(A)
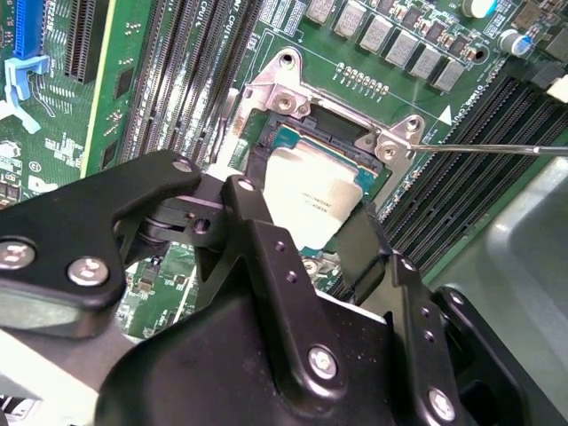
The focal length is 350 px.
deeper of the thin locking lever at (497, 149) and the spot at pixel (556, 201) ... spot at pixel (556, 201)
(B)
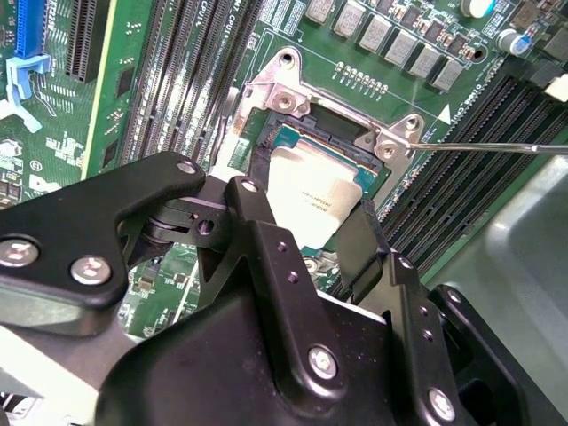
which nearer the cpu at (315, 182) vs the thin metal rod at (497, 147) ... thin metal rod
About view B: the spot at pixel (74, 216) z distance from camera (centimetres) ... 7.0
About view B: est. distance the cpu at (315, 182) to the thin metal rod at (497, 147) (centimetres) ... 6.5
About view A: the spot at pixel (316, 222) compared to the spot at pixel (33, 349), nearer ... spot at pixel (33, 349)
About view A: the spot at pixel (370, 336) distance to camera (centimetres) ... 8.4
